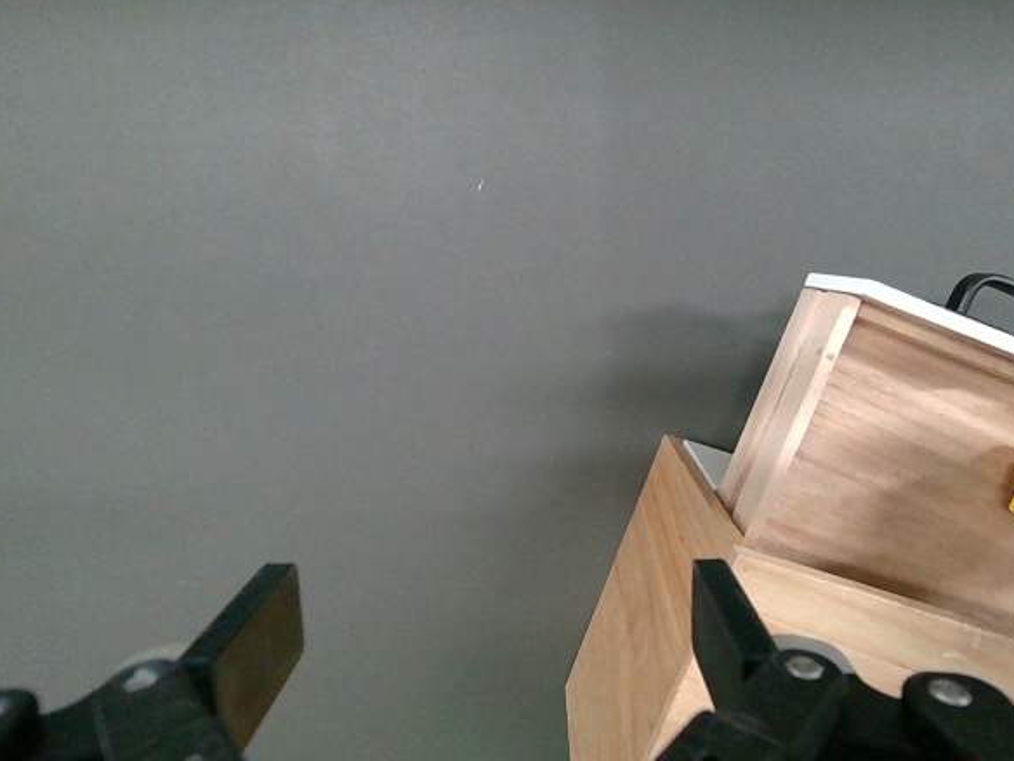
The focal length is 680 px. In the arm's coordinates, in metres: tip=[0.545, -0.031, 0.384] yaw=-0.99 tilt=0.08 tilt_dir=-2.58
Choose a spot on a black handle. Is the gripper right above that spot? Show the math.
Black handle: pixel (971, 284)
Where the gripper would land: (530, 347)
Offset right in the image ≈ 0.268 m
Offset up in the image ≈ 0.056 m
Image right, in the arm's axes = (cos(yaw), sin(yaw)) = (cos(-0.99), sin(-0.99)) = (0.549, -0.836)
Image up, in the arm's axes = (-sin(yaw), cos(yaw)) = (0.836, 0.549)
Move = offset right × image right + offset up × image up = 0.268 × (0.549, -0.836) + 0.056 × (0.836, 0.549) = (0.194, -0.193) m
Goal = tip + move = (0.545, -0.031) + (0.194, -0.193) = (0.739, -0.224) m
Length of the move = √(0.194² + (-0.193)²) = 0.274 m
Lined up (within 0.02 m)? 0.274 ≥ 0.02, so no
